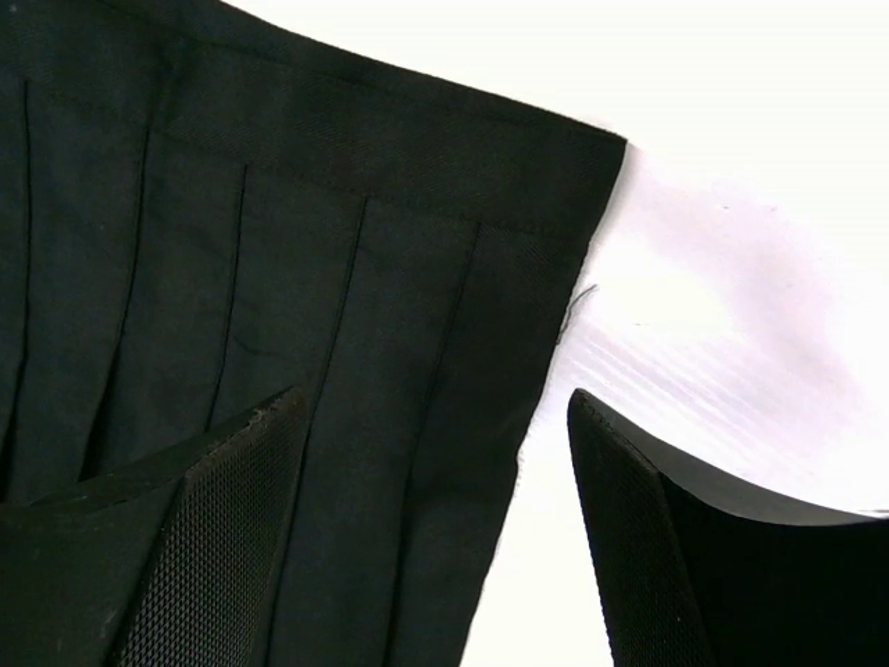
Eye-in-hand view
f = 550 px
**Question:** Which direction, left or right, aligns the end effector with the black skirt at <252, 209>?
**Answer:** Left.

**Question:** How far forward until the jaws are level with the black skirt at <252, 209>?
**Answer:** 0.074m.

